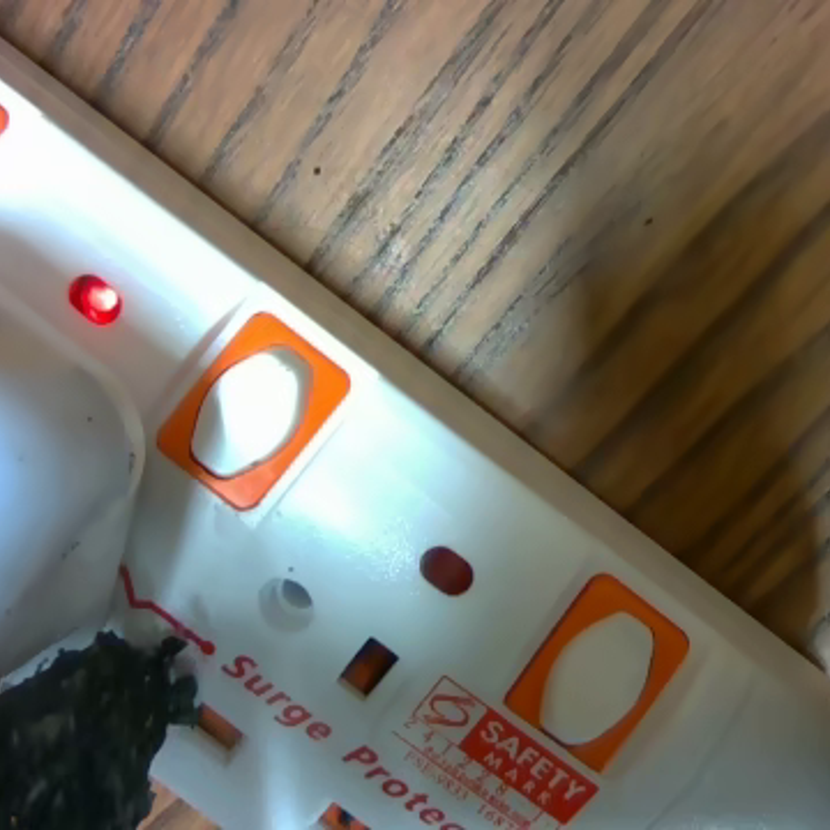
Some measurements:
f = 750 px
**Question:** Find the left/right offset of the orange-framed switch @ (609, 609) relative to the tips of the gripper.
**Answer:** 1.1 cm right.

